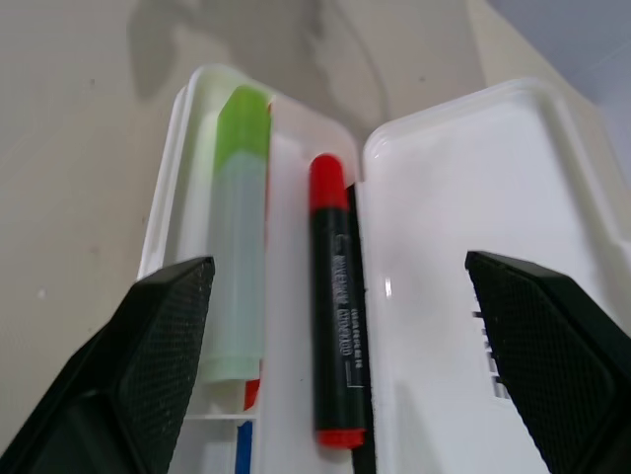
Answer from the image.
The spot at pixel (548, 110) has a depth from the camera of 15.7 centimeters.
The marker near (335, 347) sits 14.0 centimeters from the camera.
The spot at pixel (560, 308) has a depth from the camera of 6.6 centimeters.
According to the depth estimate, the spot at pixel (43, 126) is 13.1 centimeters from the camera.
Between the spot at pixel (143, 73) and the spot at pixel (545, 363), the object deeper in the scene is the spot at pixel (143, 73).
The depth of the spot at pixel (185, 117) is 15.6 centimeters.
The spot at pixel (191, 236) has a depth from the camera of 14.6 centimeters.
